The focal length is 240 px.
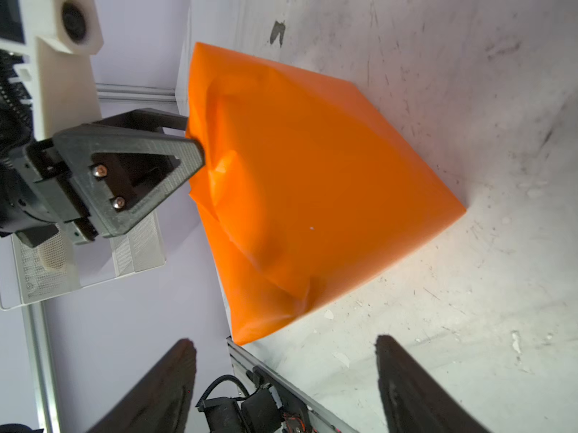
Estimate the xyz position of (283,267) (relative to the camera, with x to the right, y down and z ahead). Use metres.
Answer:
(-0.002, 0.017, 0.089)

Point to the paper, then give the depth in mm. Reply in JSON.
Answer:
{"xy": [314, 179], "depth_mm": 106}

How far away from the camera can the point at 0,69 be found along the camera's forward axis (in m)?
0.16

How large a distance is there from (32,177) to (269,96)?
0.14 metres

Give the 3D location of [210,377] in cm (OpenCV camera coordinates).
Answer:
(-22.3, 42.7, 69.5)

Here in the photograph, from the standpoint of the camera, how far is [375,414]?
25.4 centimetres

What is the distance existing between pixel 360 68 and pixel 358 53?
0.01 m

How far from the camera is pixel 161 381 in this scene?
0.234 feet

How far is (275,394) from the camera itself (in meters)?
0.45

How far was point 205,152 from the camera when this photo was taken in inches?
4.75

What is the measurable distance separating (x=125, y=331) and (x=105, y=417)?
0.69m

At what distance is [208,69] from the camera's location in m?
0.11

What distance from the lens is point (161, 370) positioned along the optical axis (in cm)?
7.5

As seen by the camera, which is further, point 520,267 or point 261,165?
point 520,267

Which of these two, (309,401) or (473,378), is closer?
(473,378)

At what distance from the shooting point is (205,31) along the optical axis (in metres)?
0.44

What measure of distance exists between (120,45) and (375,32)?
648 millimetres
